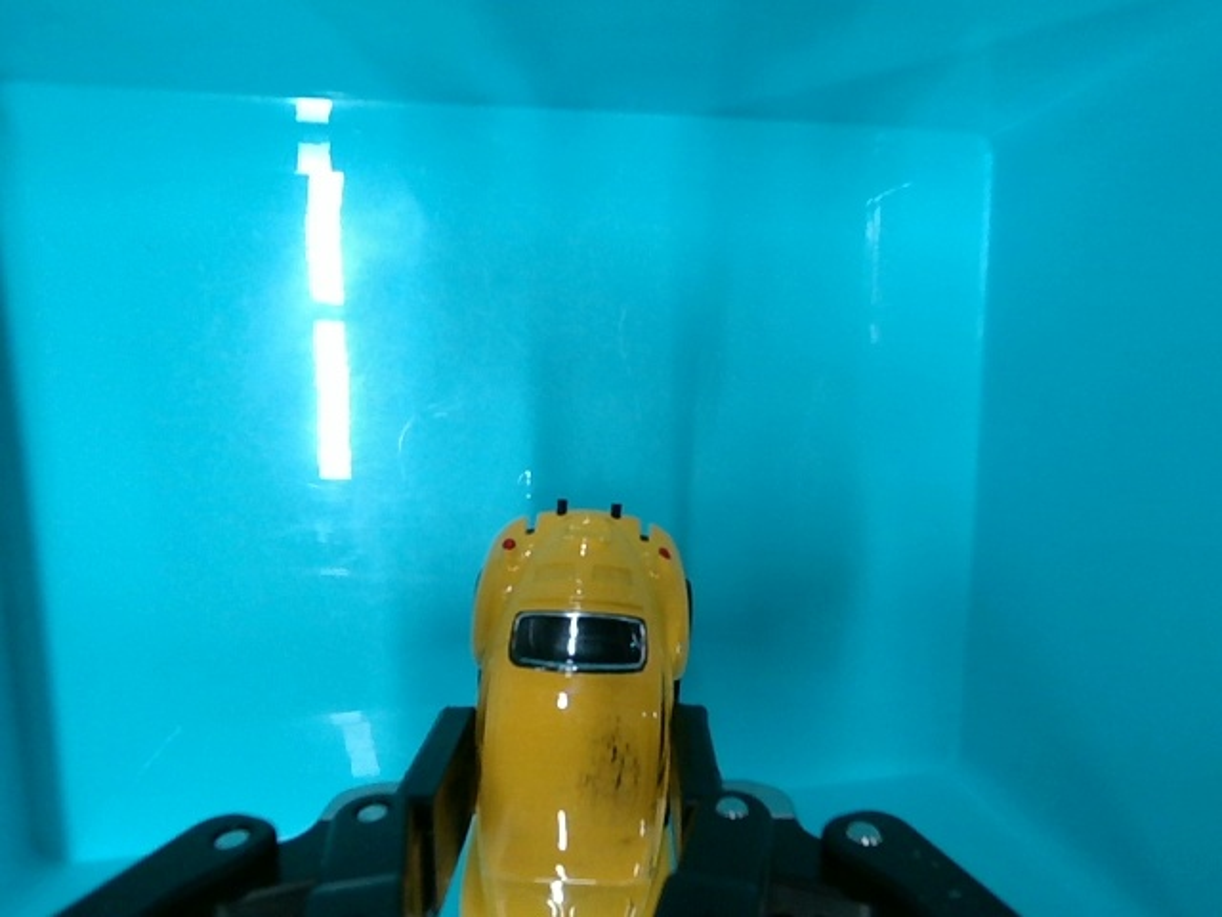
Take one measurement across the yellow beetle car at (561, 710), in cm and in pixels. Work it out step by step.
Real span: about 3.7 cm
Opposite edges: (478, 707), (669, 715)
Span in the image = sqrt((669 - 478)^2 + (715 - 707)^2) = 191 px
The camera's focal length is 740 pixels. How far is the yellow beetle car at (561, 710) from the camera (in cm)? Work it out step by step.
Distance = focal length * real span / span in the image = 740 * 3.7 / 191 = 14.3 cm
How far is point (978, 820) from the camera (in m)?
0.235
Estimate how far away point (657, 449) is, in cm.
23.1
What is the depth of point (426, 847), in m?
0.123
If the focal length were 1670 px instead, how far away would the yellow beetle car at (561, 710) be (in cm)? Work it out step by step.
Distance = focal length * real span / span in the image = 1670 * 3.7 / 191 = 32.4 cm
